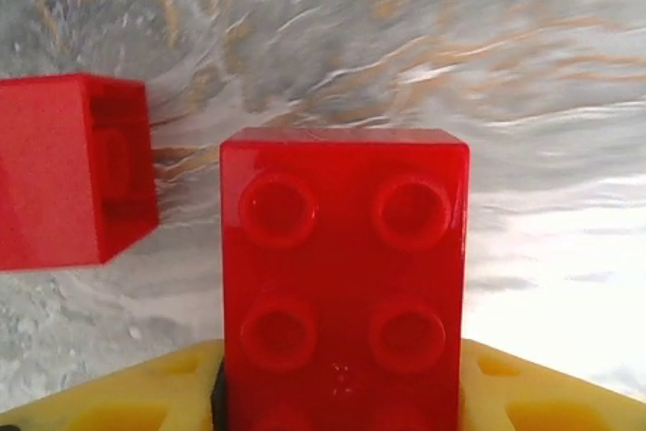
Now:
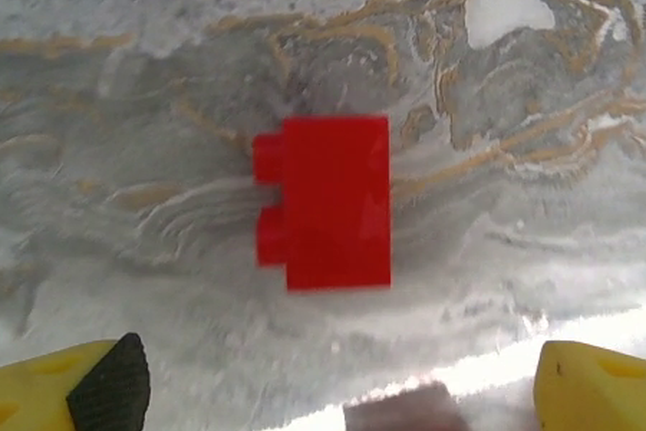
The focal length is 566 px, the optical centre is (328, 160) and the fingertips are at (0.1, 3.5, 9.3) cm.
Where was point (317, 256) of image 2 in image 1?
[19, 234]
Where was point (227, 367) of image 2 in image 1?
[22, 355]
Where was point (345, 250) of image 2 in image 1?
[48, 226]
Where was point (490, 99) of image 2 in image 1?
[285, 55]
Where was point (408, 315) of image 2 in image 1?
[208, 295]
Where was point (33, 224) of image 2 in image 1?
out of view
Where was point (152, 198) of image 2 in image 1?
out of view
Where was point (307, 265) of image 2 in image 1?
[9, 244]
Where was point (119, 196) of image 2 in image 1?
out of view
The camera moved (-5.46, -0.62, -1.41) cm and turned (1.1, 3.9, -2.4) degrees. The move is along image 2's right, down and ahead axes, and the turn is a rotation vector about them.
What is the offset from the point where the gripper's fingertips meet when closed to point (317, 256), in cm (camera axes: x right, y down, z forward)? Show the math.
Match in image 1: (19, 234)
Lens distortion: small
Without the rotation = (19, 234) rotated by (-1.1, -3.9, 2.4) degrees = (-37, 234)
Shift in x = -37 − 317 = -354 px
Pixels from centre = -37 − 328 = -365 px
Depth = (focal length × move right − pixels from centre × move ahead) / shift = (566 × (-5.46) − (-365) × (-1.41)) / (-354) = (-3090.36 − 514.65) / (-354) = -3605.01 / (-354) = 10.2 cm
Right of the camera = (x − centre x) × depth / focal length = (317 − 328) × 10.2 / 566 = -0.2 cm
Down from the camera = (y − centre y) × depth / focal length = (256 − 160) × 10.2 / 566 = 1.7 cm
From the fingertips = (right, down, depth) − fingertips = (-0.2, 1.7, 10.2) − (0.1, 3.5, 9.3) = (-0.3, -1.8, 0.9) cm
Would the fingertips close on that exact spot? no
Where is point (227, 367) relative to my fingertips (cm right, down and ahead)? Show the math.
Match in image 1: (22, 355)
Lens distortion: small
Without the rotation = (22, 355) rotated by (-1.1, -3.9, 2.4) degrees = (-41, 361)
Shift in x = -41 − 227 = -268 px
Pixels from centre = -41 − 328 = -369 px
Depth = (focal length × move right − pixels from centre × move ahead) / shift = (566 × (-5.46) − (-369) × (-1.41)) / (-268) = (-3090.36 − 520.29) / (-268) = -3610.65 / (-268) = 13.5 cm
Right of the camera = (x − centre x) × depth / focal length = (227 − 328) × 13.5 / 566 = -2.4 cm
Down from the camera = (y − centre y) × depth / focal length = (367 − 160) × 13.5 / 566 = 4.9 cm
From the fingertips = (right, down, depth) − fingertips = (-2.4, 4.9, 13.5) − (0.1, 3.5, 9.3) = (-2.5, 1.4, 4.2) cm
Would the fingertips close on that exact spot? no
